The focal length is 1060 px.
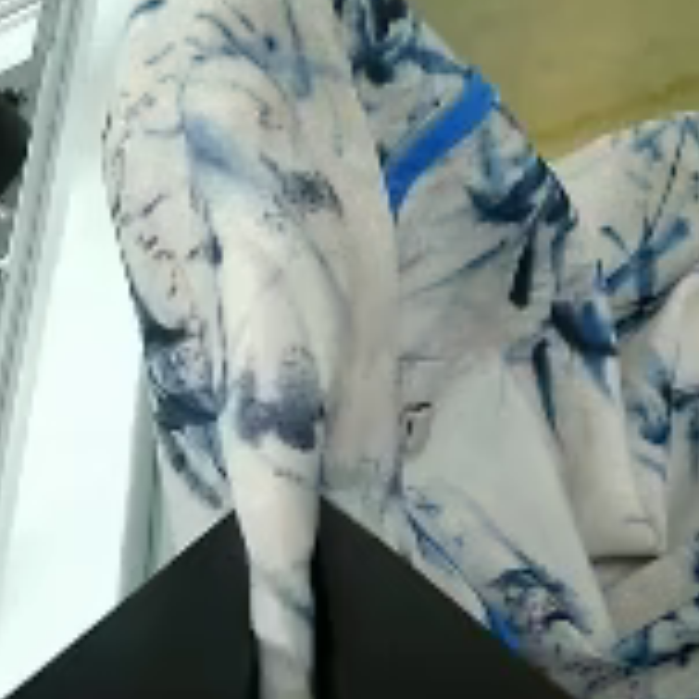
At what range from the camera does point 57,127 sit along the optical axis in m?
0.66

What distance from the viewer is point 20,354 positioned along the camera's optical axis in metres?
0.54

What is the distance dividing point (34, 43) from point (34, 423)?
0.31 metres

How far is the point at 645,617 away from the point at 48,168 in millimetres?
461

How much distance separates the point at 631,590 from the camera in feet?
0.98

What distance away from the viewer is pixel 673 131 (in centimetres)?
39.6

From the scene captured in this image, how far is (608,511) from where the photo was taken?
0.31m

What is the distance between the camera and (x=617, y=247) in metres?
0.39

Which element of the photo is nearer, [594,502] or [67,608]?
[594,502]

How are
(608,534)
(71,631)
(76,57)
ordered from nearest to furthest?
1. (608,534)
2. (71,631)
3. (76,57)

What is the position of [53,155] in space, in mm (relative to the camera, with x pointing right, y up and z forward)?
(-179, 118, 638)

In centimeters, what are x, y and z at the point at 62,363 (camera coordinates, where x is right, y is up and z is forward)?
(-14.4, -0.7, 52.6)

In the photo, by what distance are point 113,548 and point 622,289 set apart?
0.754 ft

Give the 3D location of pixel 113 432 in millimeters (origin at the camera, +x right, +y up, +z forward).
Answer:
(-108, -38, 480)

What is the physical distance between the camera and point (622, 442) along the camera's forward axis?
0.32m

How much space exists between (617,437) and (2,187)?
1.372ft

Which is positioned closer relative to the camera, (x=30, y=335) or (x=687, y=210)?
(x=687, y=210)

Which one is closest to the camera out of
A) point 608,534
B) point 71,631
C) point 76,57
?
point 608,534

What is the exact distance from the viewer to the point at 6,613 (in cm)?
44.3

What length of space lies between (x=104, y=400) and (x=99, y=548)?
81mm

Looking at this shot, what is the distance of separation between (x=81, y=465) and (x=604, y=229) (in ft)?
0.82

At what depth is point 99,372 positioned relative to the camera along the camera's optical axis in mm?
509

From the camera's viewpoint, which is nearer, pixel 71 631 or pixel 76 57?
pixel 71 631
